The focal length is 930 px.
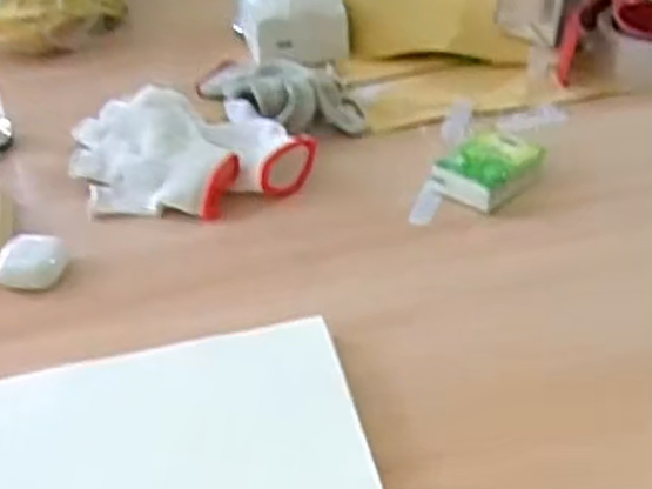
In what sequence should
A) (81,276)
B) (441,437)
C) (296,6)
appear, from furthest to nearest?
(296,6) > (81,276) > (441,437)

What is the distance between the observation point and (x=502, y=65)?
0.893m

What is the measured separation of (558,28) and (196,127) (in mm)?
354

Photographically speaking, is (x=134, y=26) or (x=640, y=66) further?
(x=134, y=26)

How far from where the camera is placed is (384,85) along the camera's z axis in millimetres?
870

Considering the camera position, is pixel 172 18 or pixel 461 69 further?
pixel 172 18

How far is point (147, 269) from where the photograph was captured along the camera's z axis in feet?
2.229

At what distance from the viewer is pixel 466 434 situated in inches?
21.43

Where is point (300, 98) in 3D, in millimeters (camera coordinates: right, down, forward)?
(-22, -123, 784)

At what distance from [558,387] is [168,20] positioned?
67.0cm

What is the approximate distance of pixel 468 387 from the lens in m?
0.579

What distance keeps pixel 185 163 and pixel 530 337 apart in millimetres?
303

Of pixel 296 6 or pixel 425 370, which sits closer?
pixel 425 370

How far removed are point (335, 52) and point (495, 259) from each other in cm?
32.6

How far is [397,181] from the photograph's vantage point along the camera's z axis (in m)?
0.748

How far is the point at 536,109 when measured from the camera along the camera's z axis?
0.820 m

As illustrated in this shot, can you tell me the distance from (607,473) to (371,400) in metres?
0.140

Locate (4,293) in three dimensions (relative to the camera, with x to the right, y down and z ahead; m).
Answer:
(-0.229, 0.035, 0.655)

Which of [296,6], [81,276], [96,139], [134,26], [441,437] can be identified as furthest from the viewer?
[134,26]

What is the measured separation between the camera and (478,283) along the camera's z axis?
655 mm

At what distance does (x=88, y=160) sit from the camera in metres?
0.763

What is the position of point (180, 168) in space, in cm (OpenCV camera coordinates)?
(-11.5, -6.0, 73.3)

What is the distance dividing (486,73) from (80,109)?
393 mm
